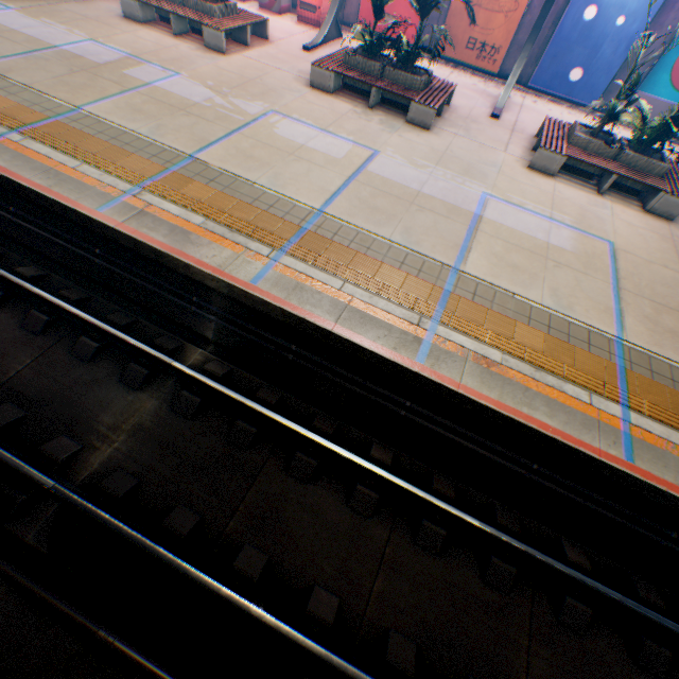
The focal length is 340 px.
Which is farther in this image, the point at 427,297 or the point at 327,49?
the point at 327,49

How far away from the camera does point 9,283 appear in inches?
231

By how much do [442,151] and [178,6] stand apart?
999 centimetres

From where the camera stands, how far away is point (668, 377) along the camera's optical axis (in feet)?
18.4

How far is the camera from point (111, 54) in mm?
9469

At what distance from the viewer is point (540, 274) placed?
6.66m

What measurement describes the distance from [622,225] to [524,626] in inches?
352

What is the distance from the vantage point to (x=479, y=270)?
643 centimetres

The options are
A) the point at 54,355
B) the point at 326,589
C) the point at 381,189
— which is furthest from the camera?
the point at 381,189

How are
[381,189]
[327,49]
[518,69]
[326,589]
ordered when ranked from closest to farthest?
[326,589], [381,189], [518,69], [327,49]

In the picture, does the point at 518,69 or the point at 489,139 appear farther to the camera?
the point at 518,69

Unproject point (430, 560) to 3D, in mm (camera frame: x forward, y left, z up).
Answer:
(4586, -1225, -2988)

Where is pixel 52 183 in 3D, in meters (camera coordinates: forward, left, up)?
(5.99, 5.06, 2.76)

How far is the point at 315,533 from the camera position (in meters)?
4.56

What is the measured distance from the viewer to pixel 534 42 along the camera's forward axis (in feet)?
37.5

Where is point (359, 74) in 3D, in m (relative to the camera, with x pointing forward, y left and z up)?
(9.97, -0.58, 7.77)

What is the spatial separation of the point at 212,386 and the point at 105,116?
6925 mm

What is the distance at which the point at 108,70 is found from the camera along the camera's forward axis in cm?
885

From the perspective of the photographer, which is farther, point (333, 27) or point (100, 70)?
point (333, 27)

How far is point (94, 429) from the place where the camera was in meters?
4.88

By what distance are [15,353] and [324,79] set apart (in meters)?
10.3

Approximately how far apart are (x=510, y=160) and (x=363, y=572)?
34.8 feet

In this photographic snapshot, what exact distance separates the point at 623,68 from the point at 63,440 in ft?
63.3
